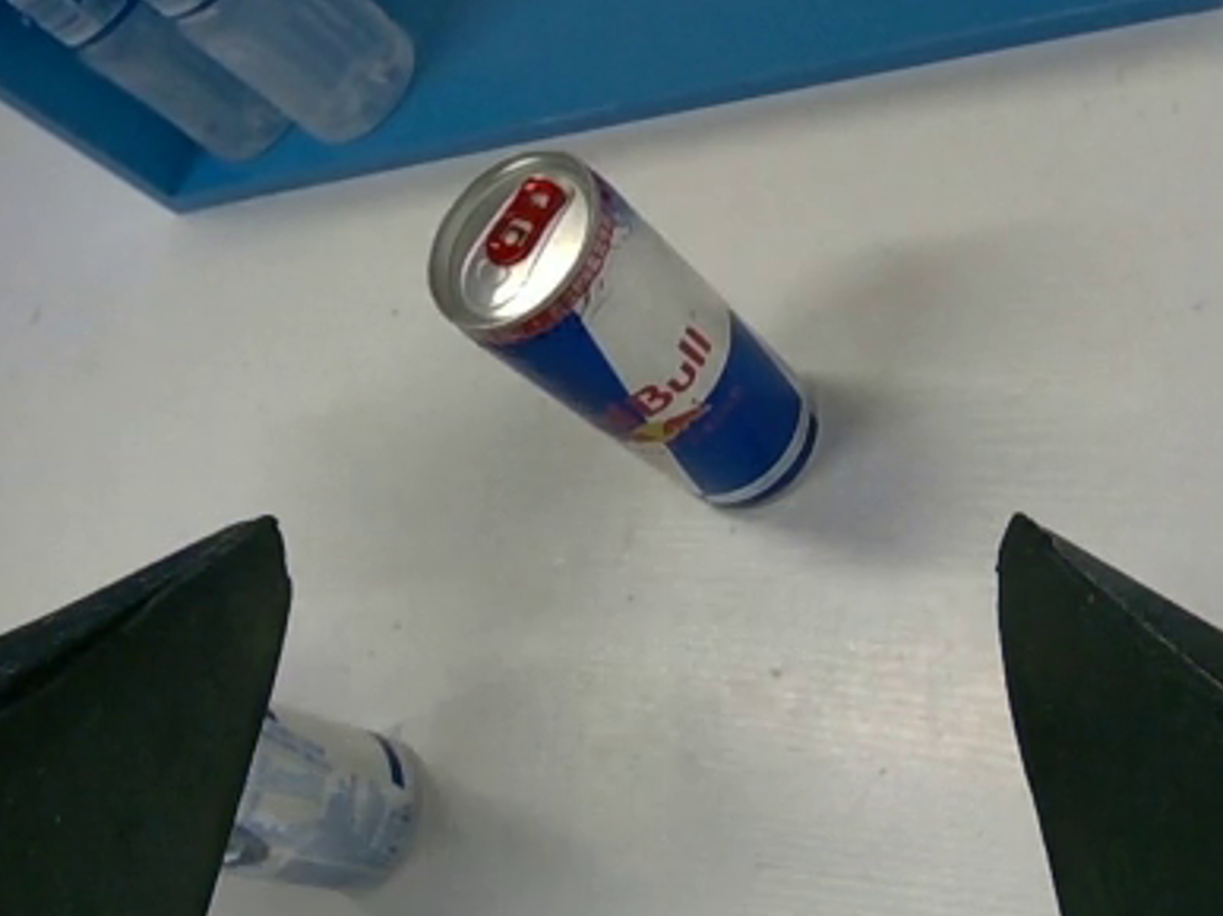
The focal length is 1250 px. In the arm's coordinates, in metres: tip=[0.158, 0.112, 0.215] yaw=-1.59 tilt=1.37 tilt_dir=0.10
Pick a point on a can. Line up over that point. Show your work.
Can: at (551, 276)
Going straight down, the gripper lands at: (1083, 805)
Offset right in the picture ~ -0.080 m
Offset up in the picture ~ 0.111 m
Picture right, in the arm's axes = (cos(yaw), sin(yaw)) = (cos(-1.59), sin(-1.59)) = (-0.019, -1.000)
Picture up, in the arm's axes = (-sin(yaw), cos(yaw)) = (1.000, -0.019)
Move = offset right * picture right + offset up * picture up = -0.080 * (-0.019, -1.000) + 0.111 * (1.000, -0.019) = (0.113, 0.078) m
New position = tip + move = (0.158, 0.112) + (0.113, 0.078) = (0.271, 0.190) m
Length of the move = sqrt(0.113**2 + 0.078**2) = 0.137 m
Lined up to begin with (within 0.02 m)? 0.137 >= 0.02, so no
